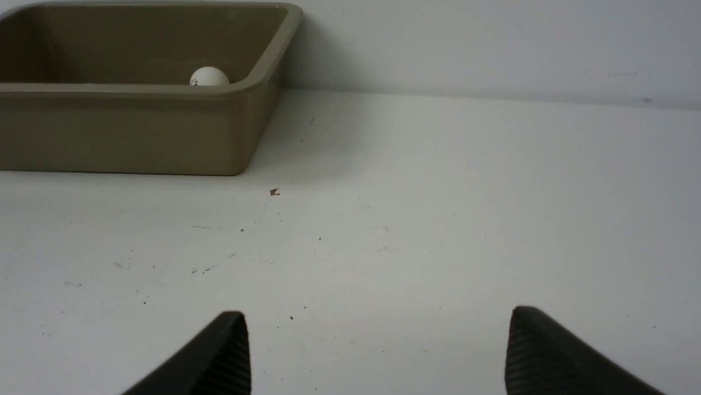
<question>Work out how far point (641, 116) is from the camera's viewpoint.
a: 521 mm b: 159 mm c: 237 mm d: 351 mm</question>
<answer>a</answer>
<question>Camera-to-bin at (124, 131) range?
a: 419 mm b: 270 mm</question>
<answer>a</answer>
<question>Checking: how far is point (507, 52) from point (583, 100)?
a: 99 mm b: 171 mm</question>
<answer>a</answer>
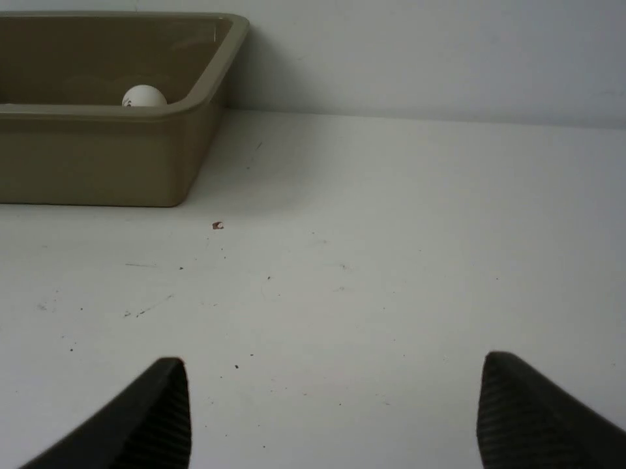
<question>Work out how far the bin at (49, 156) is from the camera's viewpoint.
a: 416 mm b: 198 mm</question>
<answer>a</answer>
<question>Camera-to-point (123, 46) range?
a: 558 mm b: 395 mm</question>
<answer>a</answer>
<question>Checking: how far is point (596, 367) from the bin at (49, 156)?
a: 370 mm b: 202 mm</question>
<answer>a</answer>
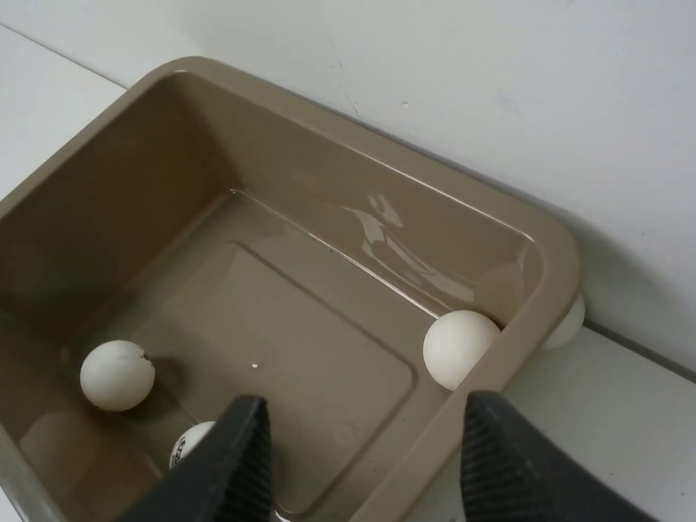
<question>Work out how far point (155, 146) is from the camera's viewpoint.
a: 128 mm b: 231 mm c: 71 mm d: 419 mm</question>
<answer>d</answer>
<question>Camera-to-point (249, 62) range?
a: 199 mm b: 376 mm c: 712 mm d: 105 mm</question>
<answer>b</answer>
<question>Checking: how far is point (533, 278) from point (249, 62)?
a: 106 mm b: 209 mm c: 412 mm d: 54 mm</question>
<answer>b</answer>
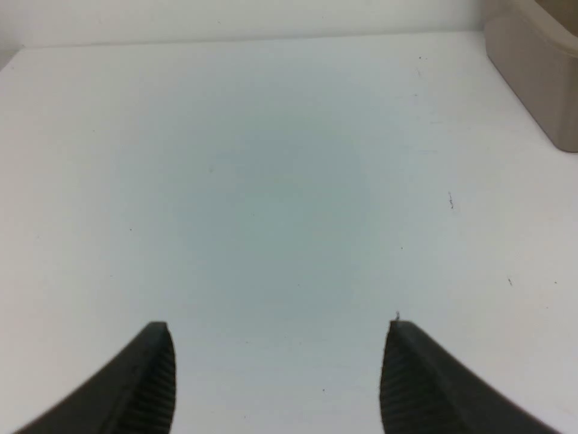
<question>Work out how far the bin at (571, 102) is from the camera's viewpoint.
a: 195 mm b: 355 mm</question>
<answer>b</answer>
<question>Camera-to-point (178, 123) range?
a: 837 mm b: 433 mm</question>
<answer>b</answer>
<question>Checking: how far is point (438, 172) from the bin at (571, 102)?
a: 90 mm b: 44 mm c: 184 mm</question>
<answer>a</answer>
